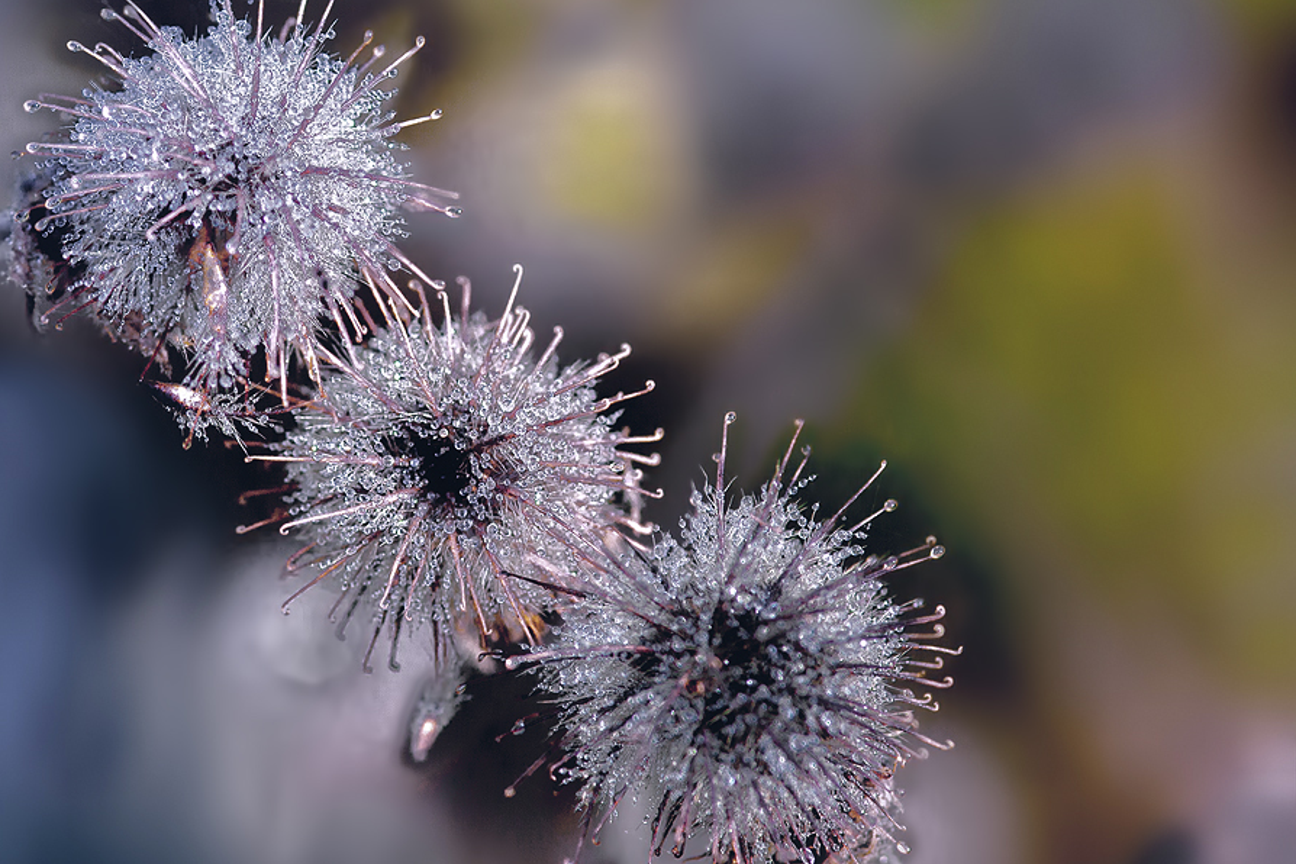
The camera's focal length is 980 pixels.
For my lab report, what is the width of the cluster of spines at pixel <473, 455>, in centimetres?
1.6 centimetres.
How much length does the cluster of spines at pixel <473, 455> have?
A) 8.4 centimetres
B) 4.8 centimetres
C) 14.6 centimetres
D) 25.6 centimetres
B
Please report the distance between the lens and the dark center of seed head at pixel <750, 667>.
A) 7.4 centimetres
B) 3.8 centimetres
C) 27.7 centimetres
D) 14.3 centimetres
B
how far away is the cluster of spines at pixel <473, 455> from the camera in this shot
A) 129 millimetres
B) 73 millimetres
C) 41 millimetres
C
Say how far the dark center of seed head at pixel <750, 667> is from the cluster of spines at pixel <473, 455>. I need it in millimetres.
14 millimetres.
